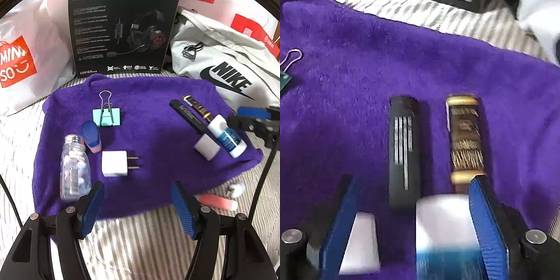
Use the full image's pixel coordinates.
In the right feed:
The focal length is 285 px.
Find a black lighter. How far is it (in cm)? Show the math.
Location: (404, 149)
Opposite edges: (388, 153), (420, 153)
Size in the image = 420 - 388 = 32 px
Actual size ≈ 2.0 cm
Distance from the camera = focal length * actual size / size in the image = 285 * 2.0 / 32 = 17.8 cm
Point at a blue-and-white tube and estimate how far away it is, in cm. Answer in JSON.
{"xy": [449, 270], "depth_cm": 12.2}
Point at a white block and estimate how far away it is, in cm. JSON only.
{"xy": [361, 243], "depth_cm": 14.0}
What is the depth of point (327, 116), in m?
0.210
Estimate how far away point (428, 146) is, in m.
0.191
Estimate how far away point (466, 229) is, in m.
0.133
